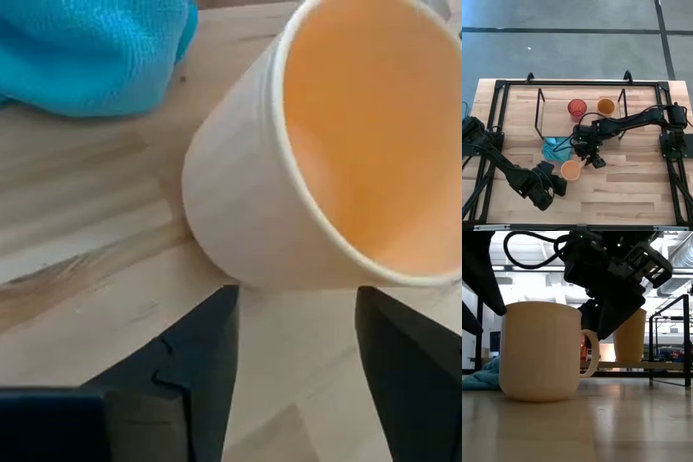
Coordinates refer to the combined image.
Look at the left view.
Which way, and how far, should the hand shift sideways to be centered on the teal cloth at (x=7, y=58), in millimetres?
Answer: From here, 93 mm to the left.
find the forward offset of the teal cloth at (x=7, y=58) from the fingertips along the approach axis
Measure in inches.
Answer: Roughly 1.8 in.
